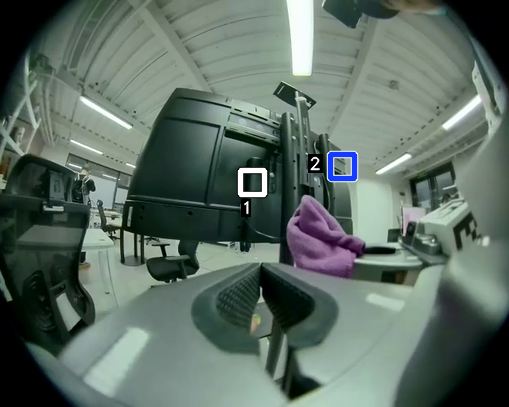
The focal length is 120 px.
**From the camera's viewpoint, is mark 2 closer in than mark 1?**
no

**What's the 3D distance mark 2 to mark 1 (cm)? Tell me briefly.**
54.9 cm

